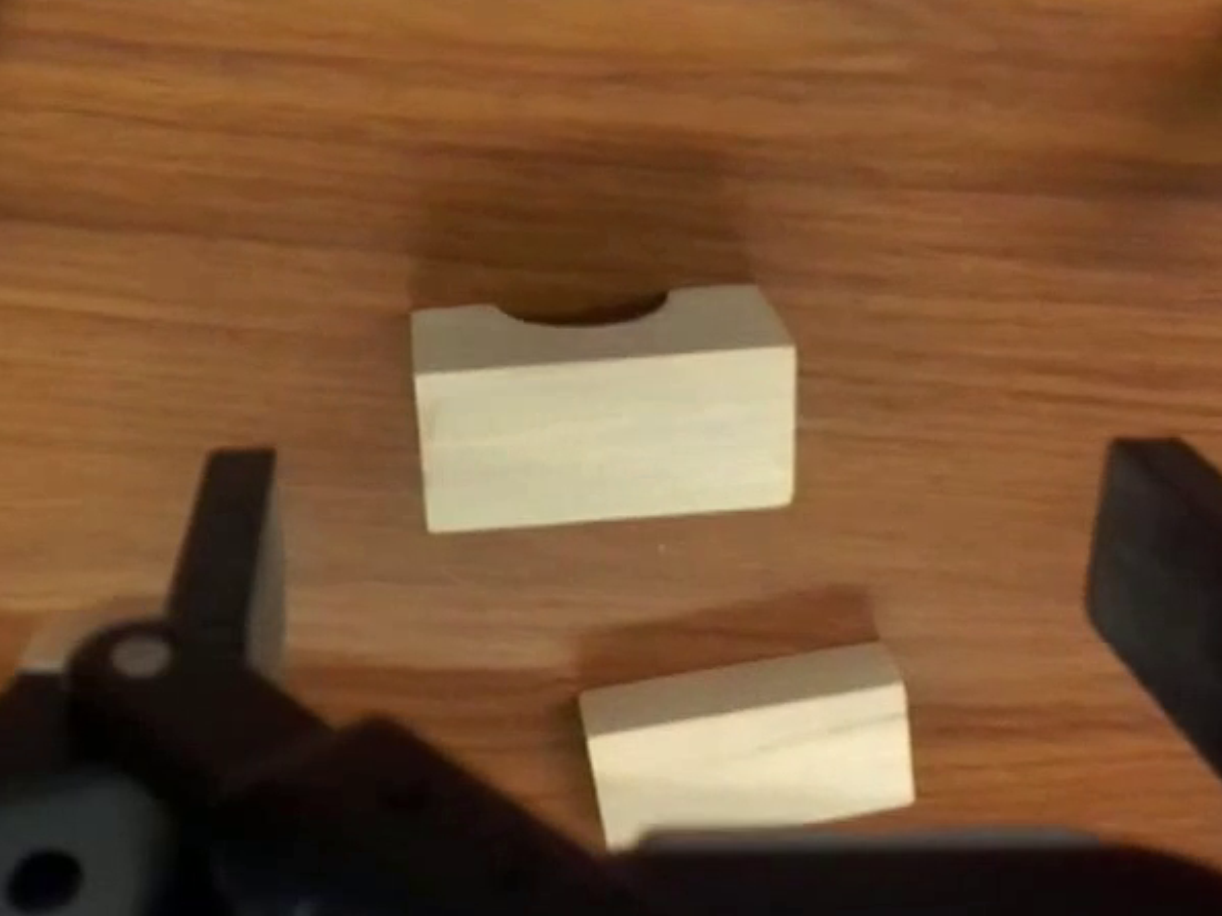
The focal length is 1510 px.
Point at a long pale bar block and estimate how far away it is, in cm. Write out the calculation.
Location: (750, 744)
Endpoints: (589, 776), (909, 721)
Apparent size = √((909 - 589)² + (776 - 721)²) = 325 px
Real size ≈ 6.2 cm
Distance = focal length · real size / apparent size = 1510 · 6.2 / 325 = 28.8 cm
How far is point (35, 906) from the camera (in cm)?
11.4
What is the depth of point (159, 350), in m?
0.273
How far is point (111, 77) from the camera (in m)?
0.254
